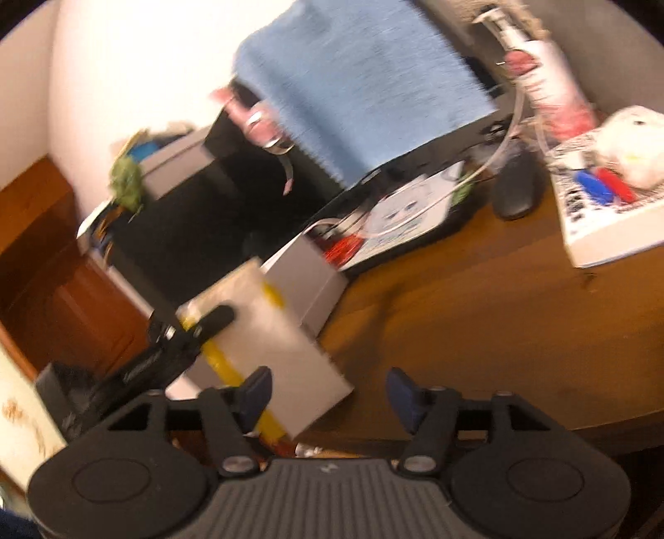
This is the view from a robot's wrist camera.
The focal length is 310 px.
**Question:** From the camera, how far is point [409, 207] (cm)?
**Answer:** Relative to the camera, point [409, 207] sits at a depth of 42.8 centimeters.

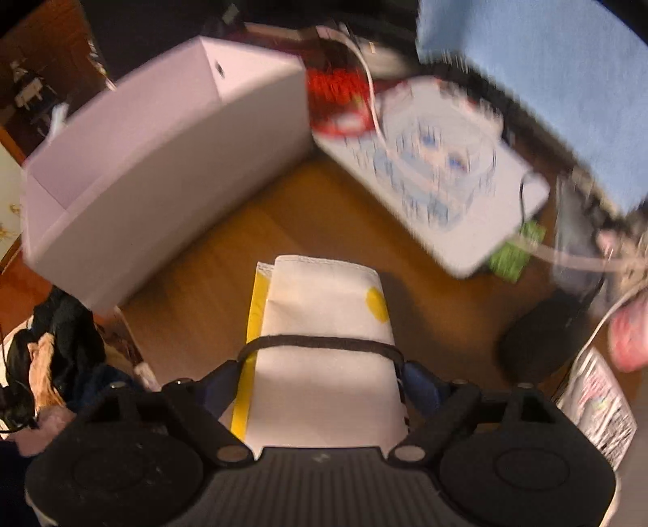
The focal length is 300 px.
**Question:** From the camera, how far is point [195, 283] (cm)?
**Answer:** Relative to the camera, point [195, 283] sits at a depth of 25.9 centimeters.

